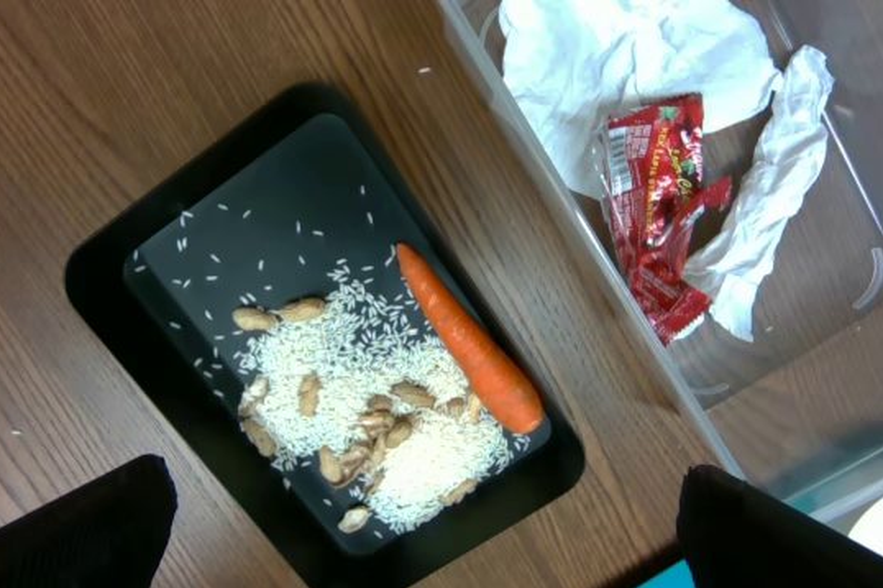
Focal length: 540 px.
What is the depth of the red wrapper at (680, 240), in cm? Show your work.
Physical size ≈ 11.7 cm
Edge pixels: (643, 109), (702, 315)
Apparent size = √((702 - 643)² + (315 - 109)²) = 214 px
Distance from the camera = focal length × physical size / apparent size = 540 × 11.7 / 214 = 29.5 cm
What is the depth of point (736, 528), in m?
0.08
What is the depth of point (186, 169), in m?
0.30
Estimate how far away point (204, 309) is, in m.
0.33
